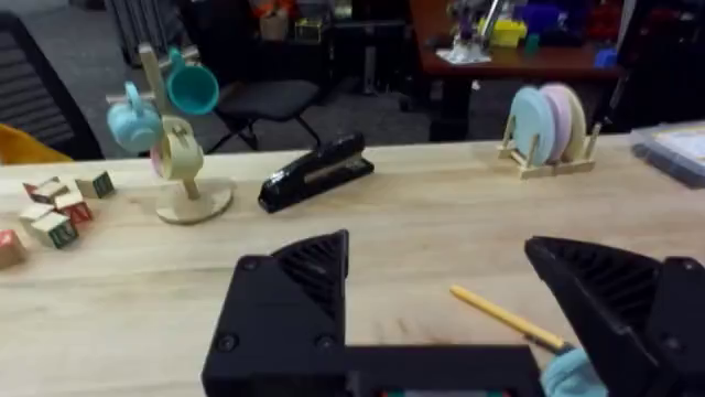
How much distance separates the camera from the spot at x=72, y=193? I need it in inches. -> 23
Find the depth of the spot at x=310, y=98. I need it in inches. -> 73
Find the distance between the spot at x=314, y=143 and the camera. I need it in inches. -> 99
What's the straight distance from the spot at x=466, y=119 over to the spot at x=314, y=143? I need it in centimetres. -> 114
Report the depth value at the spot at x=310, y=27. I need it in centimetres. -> 235
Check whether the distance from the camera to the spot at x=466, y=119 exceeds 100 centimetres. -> Yes.
